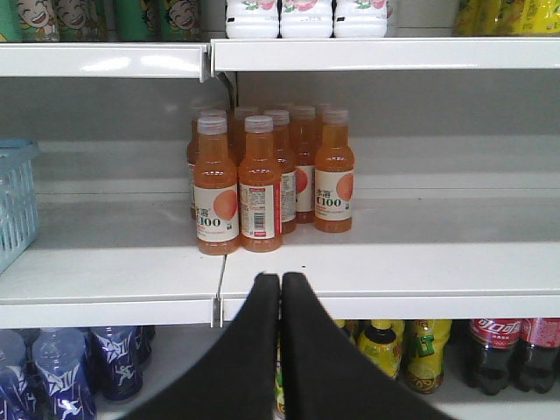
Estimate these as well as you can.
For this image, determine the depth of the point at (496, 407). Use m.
0.748 meters
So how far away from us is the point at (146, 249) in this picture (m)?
0.658 meters
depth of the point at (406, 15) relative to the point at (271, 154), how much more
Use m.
0.135 meters
